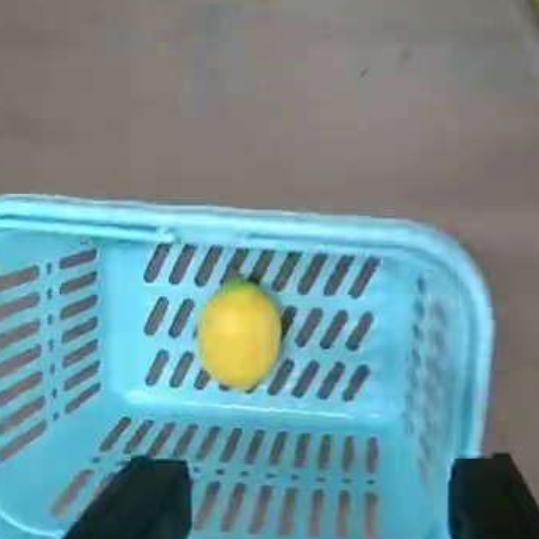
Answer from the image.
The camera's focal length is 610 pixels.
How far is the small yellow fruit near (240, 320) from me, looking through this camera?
46.6 centimetres.
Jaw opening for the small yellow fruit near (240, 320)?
6.5 centimetres.
